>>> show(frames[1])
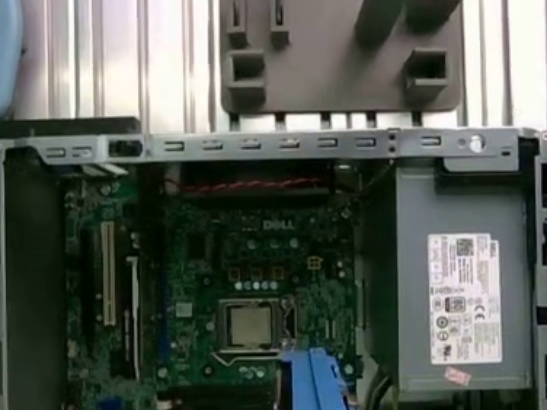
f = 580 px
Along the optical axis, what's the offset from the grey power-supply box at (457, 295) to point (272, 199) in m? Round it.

Around 0.09 metres.

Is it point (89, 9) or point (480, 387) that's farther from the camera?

Point (89, 9).

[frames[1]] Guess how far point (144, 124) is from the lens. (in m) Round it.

Around 0.51 metres.

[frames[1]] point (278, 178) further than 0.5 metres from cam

No.

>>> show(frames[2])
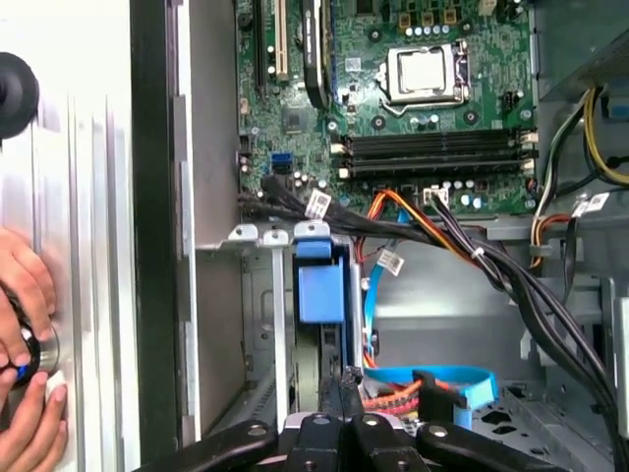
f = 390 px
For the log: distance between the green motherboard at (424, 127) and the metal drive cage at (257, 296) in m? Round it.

Around 0.20 metres.

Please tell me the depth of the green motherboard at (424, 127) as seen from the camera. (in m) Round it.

Around 0.32 metres.

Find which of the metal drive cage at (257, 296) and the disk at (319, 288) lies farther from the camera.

The metal drive cage.

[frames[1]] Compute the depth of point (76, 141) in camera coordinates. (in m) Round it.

Around 0.34 metres.

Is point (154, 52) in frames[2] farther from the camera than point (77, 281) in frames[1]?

No.

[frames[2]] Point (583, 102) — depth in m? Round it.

Around 0.30 metres.

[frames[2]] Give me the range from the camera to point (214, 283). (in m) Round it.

Around 0.28 metres.

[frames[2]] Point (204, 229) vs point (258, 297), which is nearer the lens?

Point (204, 229).

